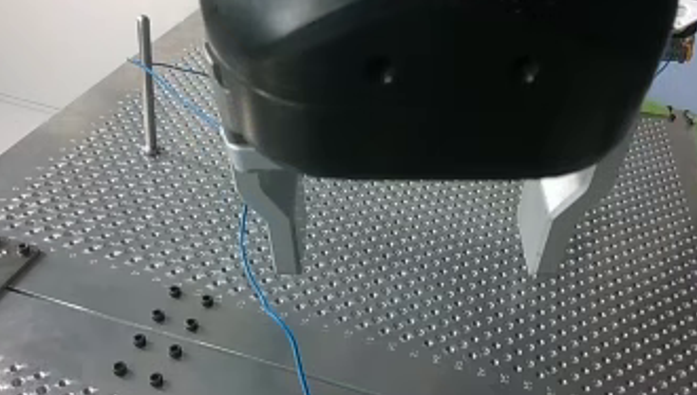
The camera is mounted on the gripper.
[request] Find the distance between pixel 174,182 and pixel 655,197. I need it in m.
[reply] 0.594 meters
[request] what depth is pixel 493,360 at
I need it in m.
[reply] 0.556 meters
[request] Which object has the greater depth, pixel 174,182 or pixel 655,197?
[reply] pixel 655,197
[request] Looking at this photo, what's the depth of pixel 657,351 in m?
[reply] 0.592 meters
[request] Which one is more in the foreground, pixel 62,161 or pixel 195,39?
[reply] pixel 62,161
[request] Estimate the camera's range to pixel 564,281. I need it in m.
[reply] 0.656 meters
